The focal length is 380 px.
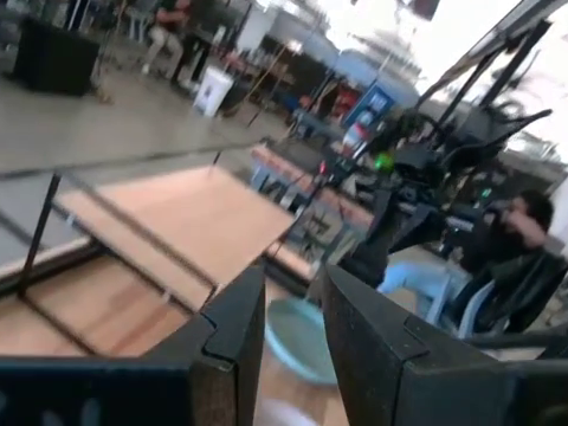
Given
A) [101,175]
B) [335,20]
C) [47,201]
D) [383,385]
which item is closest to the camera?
[383,385]

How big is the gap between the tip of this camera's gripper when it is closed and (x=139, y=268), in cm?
30.1

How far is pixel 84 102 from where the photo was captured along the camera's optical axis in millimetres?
3758

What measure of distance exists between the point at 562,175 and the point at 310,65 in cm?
291.5

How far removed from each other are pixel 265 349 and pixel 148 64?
5.237 m

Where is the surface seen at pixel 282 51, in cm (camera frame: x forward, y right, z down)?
(452.4, -2.6, -190.3)

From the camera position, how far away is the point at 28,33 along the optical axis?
10.380ft

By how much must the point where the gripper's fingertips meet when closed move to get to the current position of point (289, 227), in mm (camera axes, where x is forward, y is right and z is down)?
(587, 4, 7)

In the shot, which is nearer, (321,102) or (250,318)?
(250,318)

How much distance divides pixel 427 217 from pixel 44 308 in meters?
0.495

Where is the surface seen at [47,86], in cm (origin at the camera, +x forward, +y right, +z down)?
(335.1, -214.3, -114.5)

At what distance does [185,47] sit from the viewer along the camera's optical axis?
190.72 inches

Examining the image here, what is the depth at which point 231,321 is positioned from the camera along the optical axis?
7.0cm

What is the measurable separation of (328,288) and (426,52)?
4.664 meters

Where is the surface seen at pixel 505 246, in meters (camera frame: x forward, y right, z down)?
(2.094, 1.181, 0.180)

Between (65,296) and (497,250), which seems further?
(497,250)

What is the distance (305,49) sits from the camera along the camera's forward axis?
4437 millimetres

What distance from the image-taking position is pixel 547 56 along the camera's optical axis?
3829 mm

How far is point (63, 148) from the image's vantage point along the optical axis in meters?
2.725

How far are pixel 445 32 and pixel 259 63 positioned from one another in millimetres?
2055

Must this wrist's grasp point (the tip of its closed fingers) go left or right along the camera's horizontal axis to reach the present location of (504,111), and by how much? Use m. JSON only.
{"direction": "right", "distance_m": 0.301}

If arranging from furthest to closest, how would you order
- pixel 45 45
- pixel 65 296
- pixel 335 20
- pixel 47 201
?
pixel 335 20 > pixel 45 45 > pixel 65 296 > pixel 47 201

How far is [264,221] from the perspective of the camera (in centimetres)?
64.5

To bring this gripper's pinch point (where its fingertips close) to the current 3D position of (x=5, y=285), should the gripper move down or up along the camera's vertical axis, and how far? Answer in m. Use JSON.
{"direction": "down", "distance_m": 0.064}

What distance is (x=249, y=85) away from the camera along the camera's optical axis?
473.9 centimetres

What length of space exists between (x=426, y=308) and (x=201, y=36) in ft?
13.652

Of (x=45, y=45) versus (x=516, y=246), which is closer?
(x=516, y=246)
